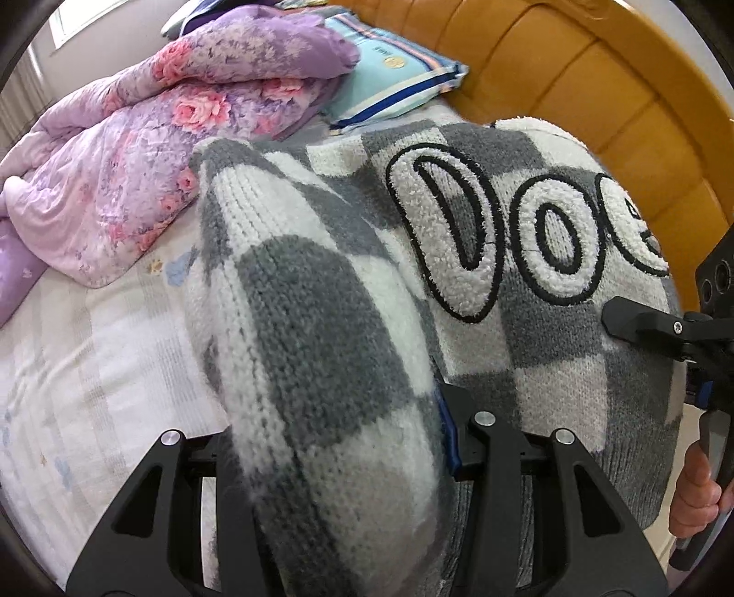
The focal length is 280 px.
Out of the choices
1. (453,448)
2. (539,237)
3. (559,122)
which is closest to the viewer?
(453,448)

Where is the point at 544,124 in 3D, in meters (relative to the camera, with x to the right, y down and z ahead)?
(0.090, -0.087, 0.102)

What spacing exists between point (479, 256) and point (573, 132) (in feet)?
1.819

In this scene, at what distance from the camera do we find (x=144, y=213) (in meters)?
0.366

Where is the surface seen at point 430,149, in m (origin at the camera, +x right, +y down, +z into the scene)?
(0.027, -0.064, 0.110)

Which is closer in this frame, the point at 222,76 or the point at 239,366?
the point at 239,366

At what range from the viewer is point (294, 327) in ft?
0.186

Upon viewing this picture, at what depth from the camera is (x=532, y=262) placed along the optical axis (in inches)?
4.37

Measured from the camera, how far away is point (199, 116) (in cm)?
35.1

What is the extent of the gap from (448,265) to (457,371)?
0.165 ft

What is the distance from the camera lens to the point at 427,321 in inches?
4.89

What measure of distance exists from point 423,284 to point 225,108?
1.624ft

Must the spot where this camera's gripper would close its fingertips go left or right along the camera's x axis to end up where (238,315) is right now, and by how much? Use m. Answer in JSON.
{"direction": "left", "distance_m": 0.028}

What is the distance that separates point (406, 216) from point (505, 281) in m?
0.053

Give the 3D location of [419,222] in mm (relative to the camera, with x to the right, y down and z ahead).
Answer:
(22, -32, 119)

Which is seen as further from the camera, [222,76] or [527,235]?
[222,76]

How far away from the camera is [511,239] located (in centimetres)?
11.1

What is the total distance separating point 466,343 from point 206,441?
0.372ft

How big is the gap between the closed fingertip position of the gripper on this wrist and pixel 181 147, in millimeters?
486

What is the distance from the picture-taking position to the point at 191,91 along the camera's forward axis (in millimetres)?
339

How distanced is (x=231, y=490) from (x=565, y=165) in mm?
169

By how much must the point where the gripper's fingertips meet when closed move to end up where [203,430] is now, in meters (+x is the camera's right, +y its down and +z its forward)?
(-0.245, 0.165, 0.203)

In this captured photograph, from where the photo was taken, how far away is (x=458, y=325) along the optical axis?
12.4cm

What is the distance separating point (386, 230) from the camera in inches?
4.81

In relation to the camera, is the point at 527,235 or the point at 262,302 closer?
the point at 262,302

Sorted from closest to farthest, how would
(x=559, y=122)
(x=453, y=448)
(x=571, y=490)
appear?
(x=571, y=490)
(x=453, y=448)
(x=559, y=122)

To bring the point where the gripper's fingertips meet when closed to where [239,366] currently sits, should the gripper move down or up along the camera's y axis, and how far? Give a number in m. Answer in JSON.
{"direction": "up", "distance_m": 0.020}
